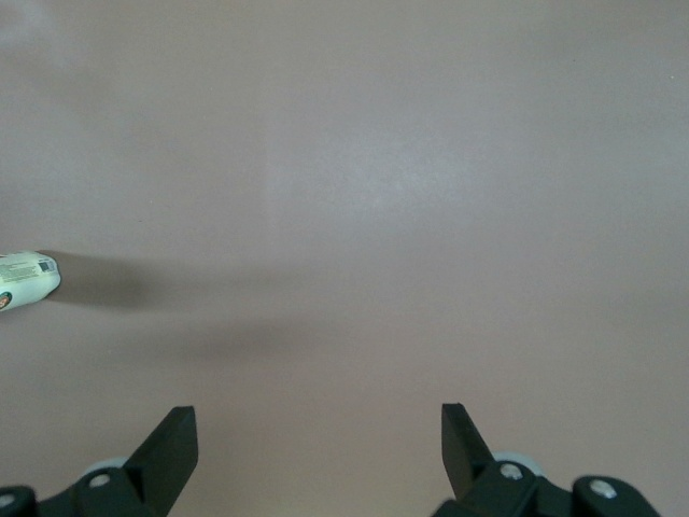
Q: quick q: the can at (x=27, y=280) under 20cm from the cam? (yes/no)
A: No.
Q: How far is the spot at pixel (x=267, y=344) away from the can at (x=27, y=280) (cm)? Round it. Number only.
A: 33
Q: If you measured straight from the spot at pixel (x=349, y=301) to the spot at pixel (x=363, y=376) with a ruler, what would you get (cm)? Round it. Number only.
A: 12
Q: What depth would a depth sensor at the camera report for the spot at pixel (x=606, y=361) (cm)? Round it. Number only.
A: 68
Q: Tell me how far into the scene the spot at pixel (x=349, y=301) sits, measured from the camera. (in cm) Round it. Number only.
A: 64
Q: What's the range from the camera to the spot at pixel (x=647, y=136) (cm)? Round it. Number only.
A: 64
